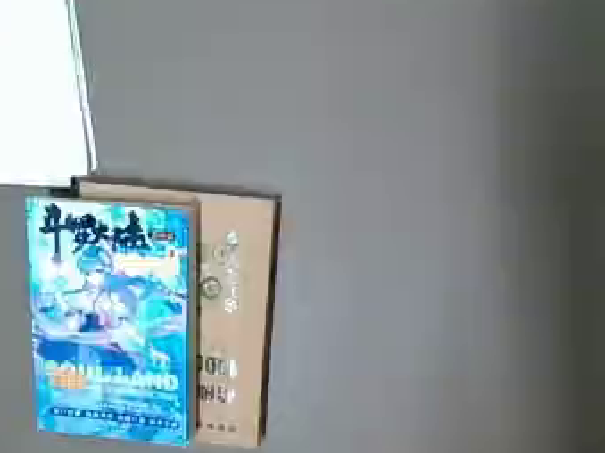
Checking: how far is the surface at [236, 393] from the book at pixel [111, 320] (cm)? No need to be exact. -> Approx. 13 centimetres.
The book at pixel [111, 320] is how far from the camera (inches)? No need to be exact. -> Approx. 24 inches.
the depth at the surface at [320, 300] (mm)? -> Approx. 629 millimetres.
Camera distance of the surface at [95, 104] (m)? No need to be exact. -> Approx. 0.64 metres.
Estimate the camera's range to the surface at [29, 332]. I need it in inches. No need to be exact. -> Approx. 27 inches.
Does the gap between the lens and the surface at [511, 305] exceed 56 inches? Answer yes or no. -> No.
